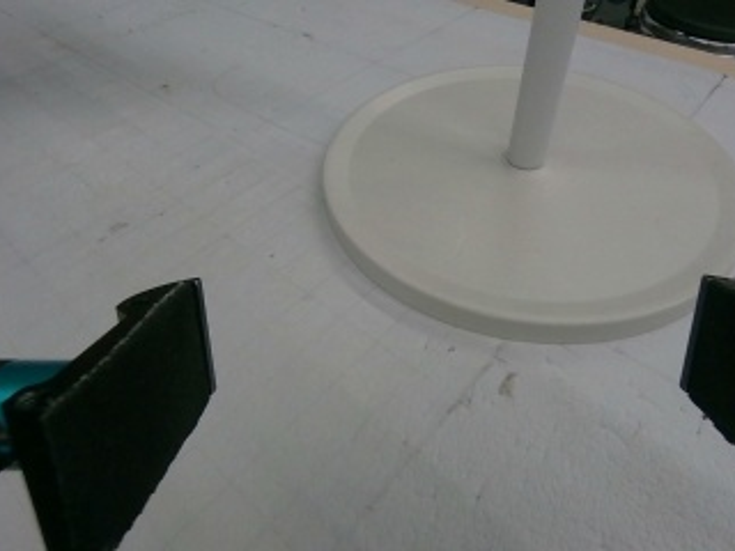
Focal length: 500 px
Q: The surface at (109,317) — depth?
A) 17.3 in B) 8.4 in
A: B
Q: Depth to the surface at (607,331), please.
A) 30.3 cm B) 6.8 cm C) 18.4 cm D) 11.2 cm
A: C
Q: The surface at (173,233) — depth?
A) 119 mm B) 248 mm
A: B
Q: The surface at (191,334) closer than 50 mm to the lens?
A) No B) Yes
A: A
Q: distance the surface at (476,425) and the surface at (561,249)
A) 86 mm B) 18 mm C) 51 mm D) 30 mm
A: A
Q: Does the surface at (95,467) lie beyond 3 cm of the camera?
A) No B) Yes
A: B
